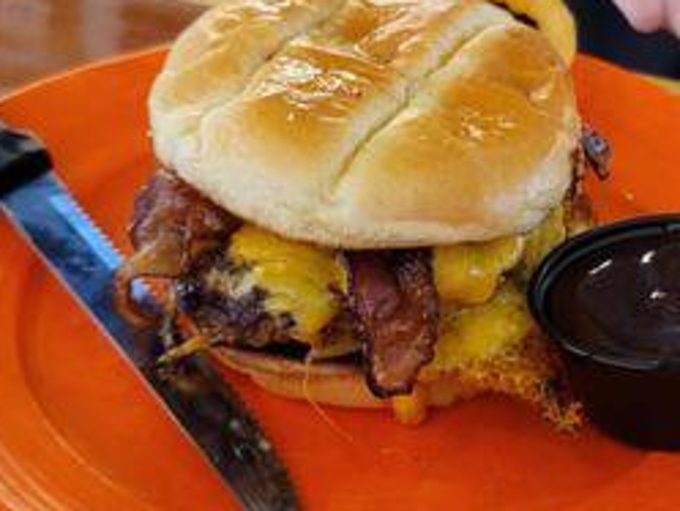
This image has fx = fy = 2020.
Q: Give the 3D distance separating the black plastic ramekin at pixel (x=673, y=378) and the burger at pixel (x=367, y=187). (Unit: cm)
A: 8.9
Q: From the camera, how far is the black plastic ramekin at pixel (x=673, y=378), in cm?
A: 48.6
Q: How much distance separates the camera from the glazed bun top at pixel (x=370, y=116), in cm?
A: 52.4
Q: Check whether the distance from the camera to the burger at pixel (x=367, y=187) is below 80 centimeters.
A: yes
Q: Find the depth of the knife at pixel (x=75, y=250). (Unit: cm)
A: 56.6
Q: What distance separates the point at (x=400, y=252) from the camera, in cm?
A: 52.2
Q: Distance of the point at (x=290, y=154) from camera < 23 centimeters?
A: no
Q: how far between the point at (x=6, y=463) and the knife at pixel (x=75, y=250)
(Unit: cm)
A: 8.1
